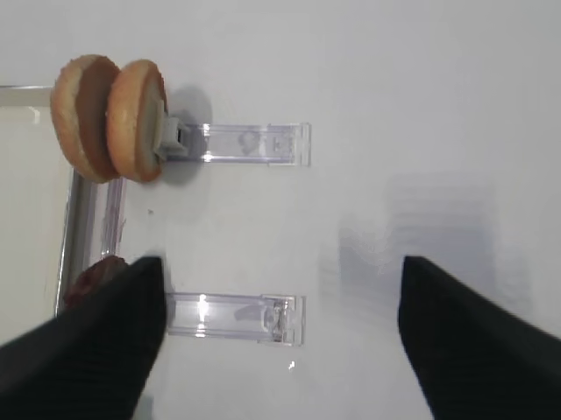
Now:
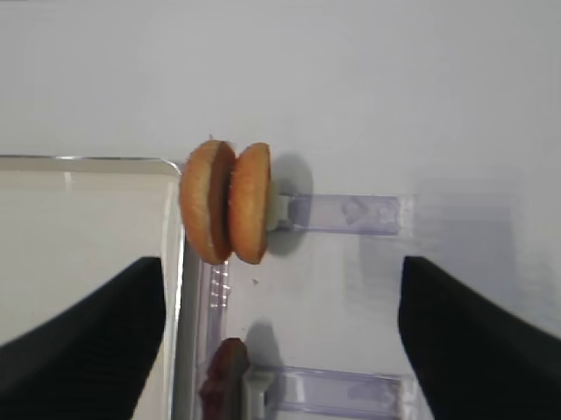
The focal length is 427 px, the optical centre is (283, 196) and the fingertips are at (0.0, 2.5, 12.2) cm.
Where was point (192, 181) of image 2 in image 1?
[62, 85]
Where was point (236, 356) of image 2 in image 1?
[113, 271]
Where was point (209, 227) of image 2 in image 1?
[78, 131]
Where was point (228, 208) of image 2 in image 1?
[105, 120]
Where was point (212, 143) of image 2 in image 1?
[91, 56]
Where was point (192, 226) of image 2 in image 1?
[61, 131]
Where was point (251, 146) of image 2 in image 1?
[134, 61]
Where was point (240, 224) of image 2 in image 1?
[114, 133]
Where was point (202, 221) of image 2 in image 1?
[70, 125]
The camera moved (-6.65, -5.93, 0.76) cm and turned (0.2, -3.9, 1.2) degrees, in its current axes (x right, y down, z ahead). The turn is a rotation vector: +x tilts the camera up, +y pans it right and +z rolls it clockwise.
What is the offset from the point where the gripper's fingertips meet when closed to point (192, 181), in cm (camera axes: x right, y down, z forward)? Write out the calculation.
Match in image 1: (62, 85)
Lens distortion: small
Corrected for the turn = (62, 85) rotated by (-0.2, 3.9, -1.2) degrees = (96, 94)
Shift in x = 96 − 192 = -96 px
Pixels from centre = 96 − 283 = -187 px
Depth = (focal length × move right − pixels from centre × move ahead) / shift = (427 × (-6.65) − (-187) × 0.76) / (-96) = (-2839.55 − (-142.12)) / (-96) = -2697.43 / (-96) = 28.1 cm
Right of the camera = (x − centre x) × depth / focal length = (192 − 283) × 28.1 / 427 = -6.0 cm
Down from the camera = (y − centre y) × depth / focal length = (181 − 196) × 28.1 / 427 = -1.0 cm
Offset = (right, down, depth) − fingertips = (-6.0, -1.0, 28.1) − (0.0, 2.5, 12.2) = (-6.0, -3.5, 15.9) cm
Would closing now pinch that exact spot? no
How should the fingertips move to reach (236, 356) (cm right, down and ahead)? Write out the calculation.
Match in image 1: (113, 271)
Lens distortion: small
Corrected for the turn = (113, 271) rotated by (-0.2, 3.9, -1.2) degrees = (147, 274)
Shift in x = 147 − 236 = -89 px
Pixels from centre = 147 − 283 = -136 px
Depth = (focal length × move right − pixels from centre × move ahead) / shift = (427 × (-6.65) − (-136) × 0.76) / (-89) = (-2839.55 − (-103.36)) / (-89) = -2736.19 / (-89) = 30.7 cm
Right of the camera = (x − centre x) × depth / focal length = (236 − 283) × 30.7 / 427 = -3.4 cm
Down from the camera = (y − centre y) × depth / focal length = (356 − 196) × 30.7 / 427 = 11.5 cm
Offset = (right, down, depth) − fingertips = (-3.4, 11.5, 30.7) − (0.0, 2.5, 12.2) = (-3.4, 9.0, 18.5) cm
Would closing now pinch that exact spot? no
